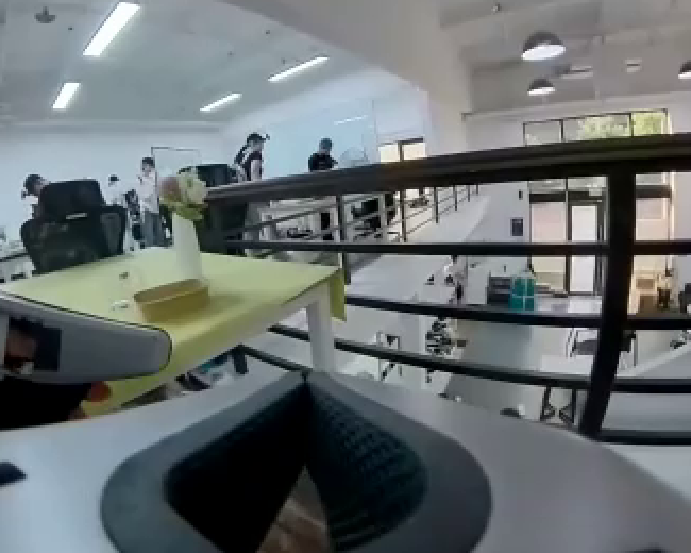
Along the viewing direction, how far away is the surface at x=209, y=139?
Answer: Roughly 614 centimeters.
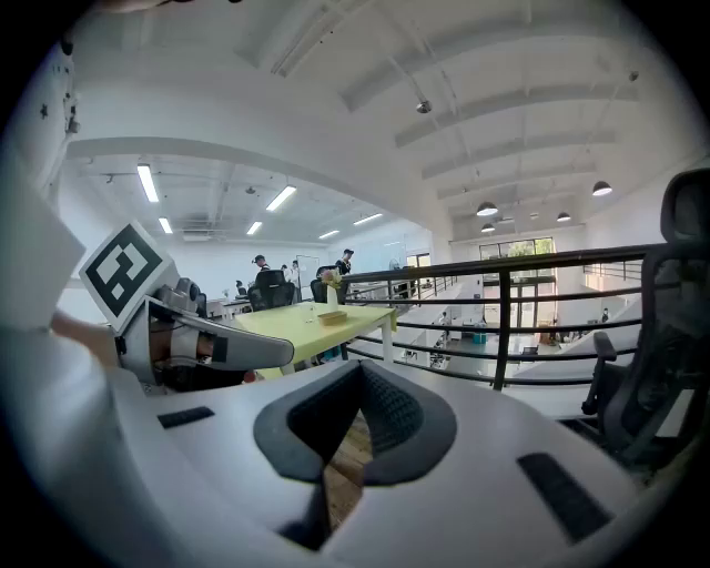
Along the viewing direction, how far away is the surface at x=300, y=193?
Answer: Roughly 434 centimeters.
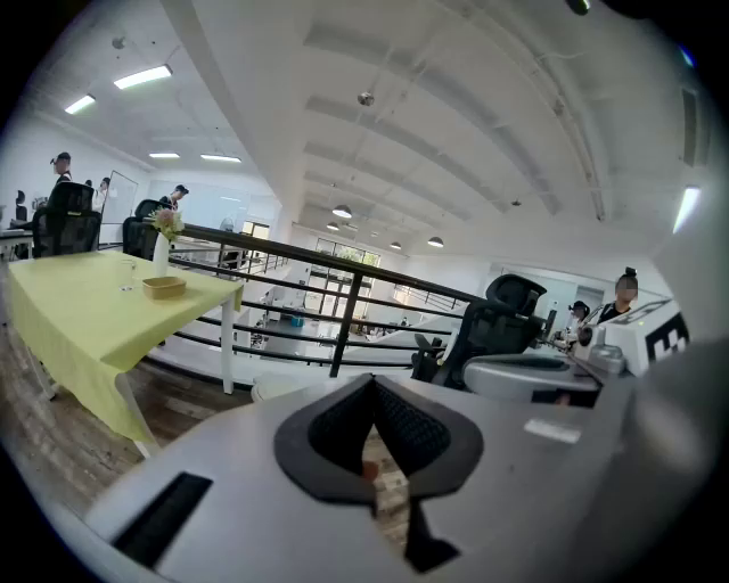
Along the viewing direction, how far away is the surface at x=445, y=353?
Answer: Roughly 131 centimeters.
